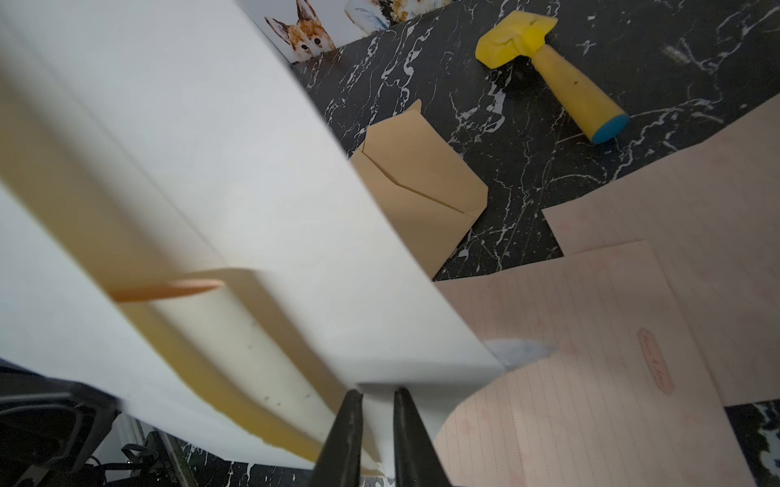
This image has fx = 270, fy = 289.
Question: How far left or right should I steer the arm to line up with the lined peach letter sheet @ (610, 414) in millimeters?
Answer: right by 142

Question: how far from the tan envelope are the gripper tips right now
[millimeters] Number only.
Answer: 235

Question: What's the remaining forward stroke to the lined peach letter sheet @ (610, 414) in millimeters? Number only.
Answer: 45

